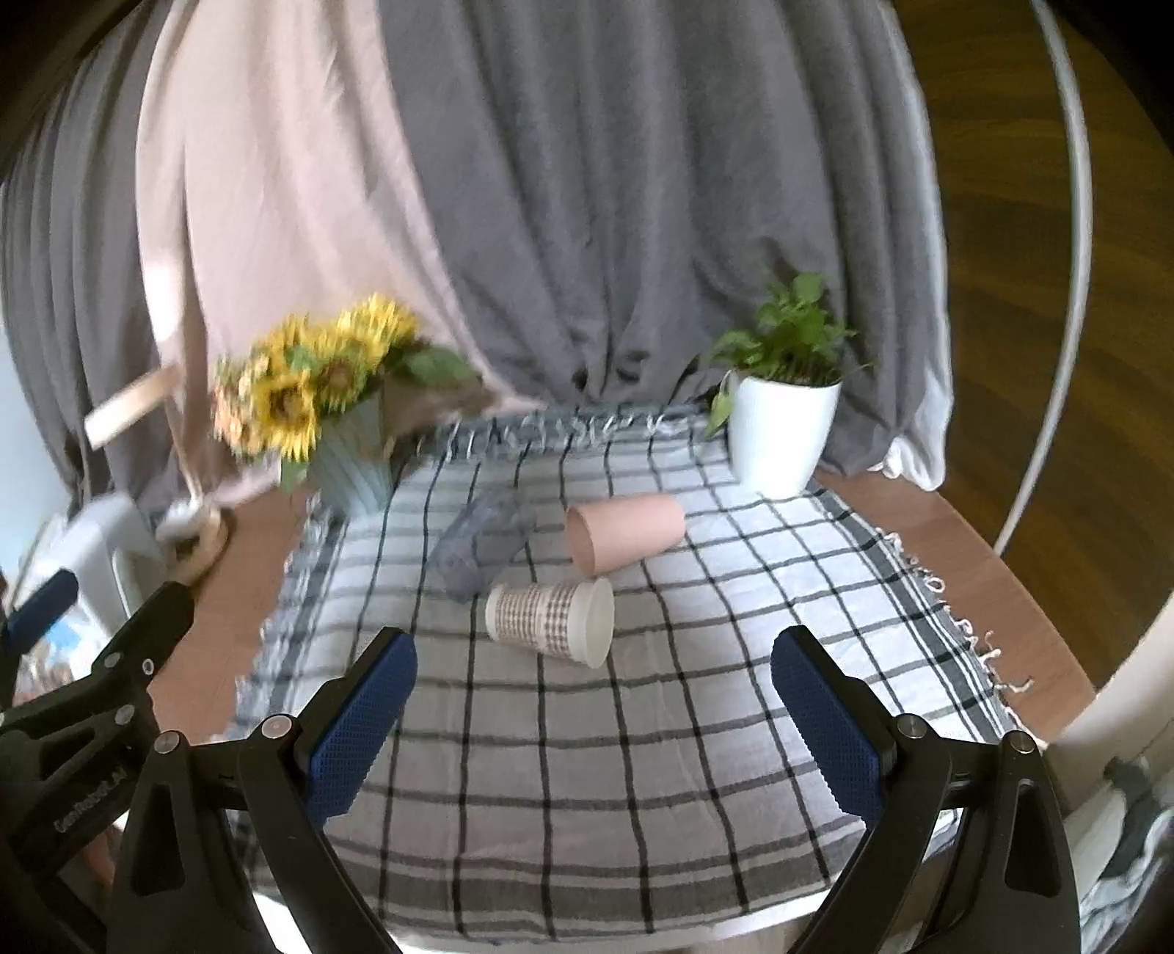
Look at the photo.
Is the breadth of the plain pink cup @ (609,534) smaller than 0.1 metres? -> yes
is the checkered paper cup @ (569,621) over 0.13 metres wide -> no
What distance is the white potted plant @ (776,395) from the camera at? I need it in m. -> 0.462
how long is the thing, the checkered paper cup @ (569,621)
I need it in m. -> 0.107
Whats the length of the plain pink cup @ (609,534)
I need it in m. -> 0.125
